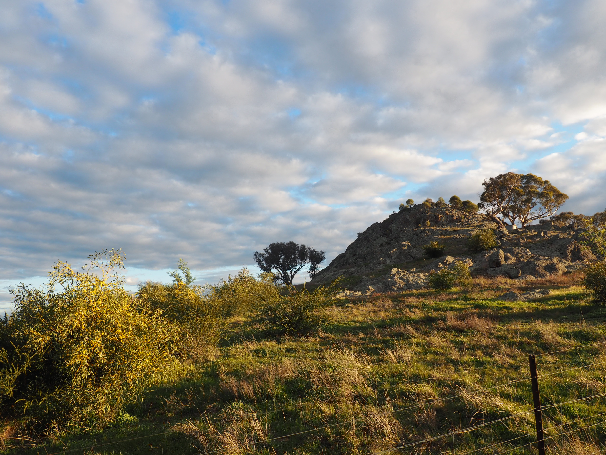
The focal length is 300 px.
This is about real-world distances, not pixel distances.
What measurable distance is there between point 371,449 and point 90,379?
644 centimetres

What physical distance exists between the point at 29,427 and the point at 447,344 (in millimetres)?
12088

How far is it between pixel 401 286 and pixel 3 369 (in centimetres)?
2819

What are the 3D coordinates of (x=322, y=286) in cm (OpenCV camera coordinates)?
(125, 377, 1934)

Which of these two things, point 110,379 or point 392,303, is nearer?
point 110,379

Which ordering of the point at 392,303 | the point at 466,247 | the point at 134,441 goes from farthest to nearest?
the point at 466,247
the point at 392,303
the point at 134,441

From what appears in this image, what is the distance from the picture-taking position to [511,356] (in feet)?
29.1

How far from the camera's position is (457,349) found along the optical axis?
1005cm

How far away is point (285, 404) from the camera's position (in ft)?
23.0

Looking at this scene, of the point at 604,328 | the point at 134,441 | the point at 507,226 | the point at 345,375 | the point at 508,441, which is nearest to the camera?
the point at 508,441

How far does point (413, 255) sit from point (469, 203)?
2792 cm

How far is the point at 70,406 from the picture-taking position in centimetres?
708

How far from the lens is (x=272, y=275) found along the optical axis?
33.7 meters

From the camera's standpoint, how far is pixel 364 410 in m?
6.11

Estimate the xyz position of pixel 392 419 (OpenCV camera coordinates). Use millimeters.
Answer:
(1696, 3630, 5711)

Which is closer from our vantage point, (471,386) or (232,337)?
(471,386)

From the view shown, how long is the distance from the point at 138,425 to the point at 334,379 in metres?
4.76

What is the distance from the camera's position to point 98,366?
720 centimetres

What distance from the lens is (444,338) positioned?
11.6 m

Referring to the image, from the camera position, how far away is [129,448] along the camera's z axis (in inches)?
239

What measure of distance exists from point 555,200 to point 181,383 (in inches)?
2718

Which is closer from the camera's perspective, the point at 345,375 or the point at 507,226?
the point at 345,375

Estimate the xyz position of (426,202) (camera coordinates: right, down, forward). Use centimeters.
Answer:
(2770, -553, 6762)
